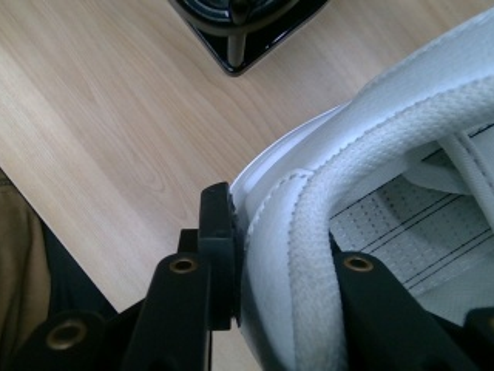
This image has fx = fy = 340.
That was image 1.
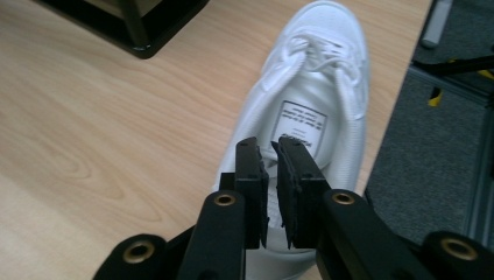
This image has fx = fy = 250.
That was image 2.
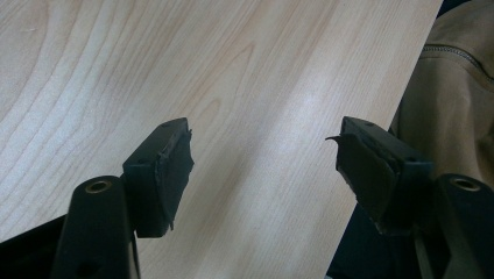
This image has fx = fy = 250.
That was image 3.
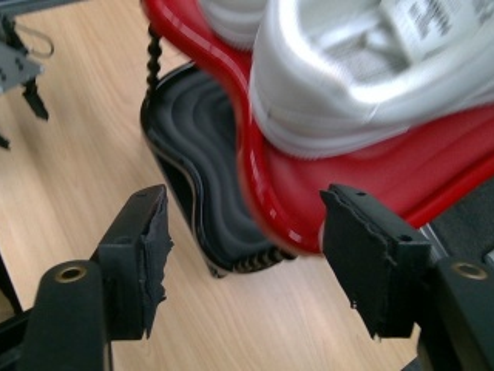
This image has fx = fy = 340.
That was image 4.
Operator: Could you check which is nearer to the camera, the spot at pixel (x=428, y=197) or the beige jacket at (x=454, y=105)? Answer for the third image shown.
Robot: The spot at pixel (x=428, y=197)
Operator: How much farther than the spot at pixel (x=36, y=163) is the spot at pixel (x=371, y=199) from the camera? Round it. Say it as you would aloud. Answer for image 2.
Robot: Seventy-two centimetres
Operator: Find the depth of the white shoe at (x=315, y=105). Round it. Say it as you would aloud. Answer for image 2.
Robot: Nineteen centimetres
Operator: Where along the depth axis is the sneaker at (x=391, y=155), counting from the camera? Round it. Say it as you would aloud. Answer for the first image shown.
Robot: Seven centimetres
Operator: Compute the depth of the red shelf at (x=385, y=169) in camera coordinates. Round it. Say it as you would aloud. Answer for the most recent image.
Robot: Twenty-three centimetres
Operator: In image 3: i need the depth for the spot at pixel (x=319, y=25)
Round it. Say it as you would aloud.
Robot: Twenty centimetres
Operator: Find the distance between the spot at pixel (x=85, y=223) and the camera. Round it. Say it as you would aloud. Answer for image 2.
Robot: Twenty centimetres
